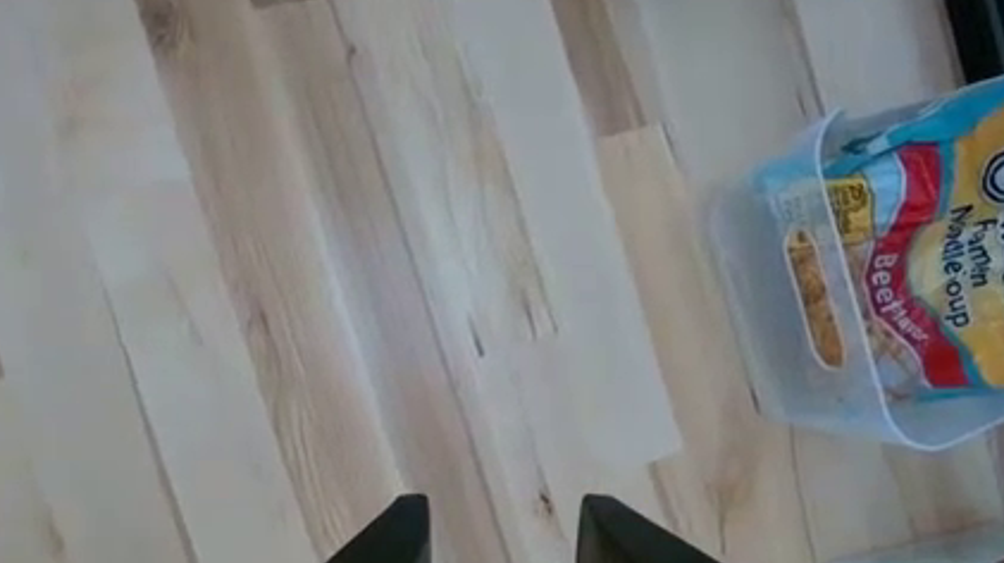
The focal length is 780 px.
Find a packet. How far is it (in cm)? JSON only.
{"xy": [962, 227], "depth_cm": 31.1}
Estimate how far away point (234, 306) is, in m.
0.31
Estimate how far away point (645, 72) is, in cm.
36.5
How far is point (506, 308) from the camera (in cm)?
34.4
